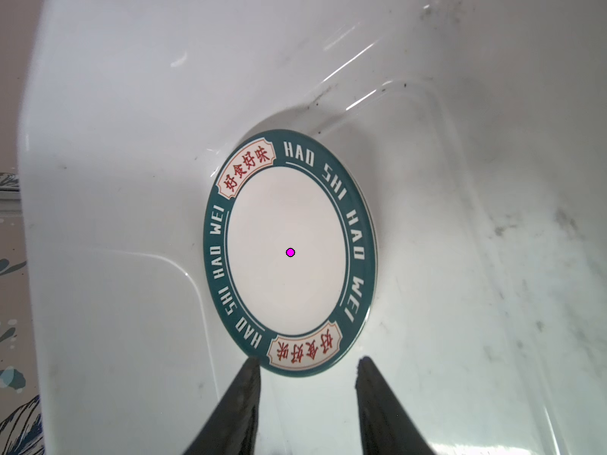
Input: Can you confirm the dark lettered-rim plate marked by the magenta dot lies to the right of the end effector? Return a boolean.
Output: False
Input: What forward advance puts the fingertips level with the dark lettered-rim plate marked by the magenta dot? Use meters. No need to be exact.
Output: About 0.11 m
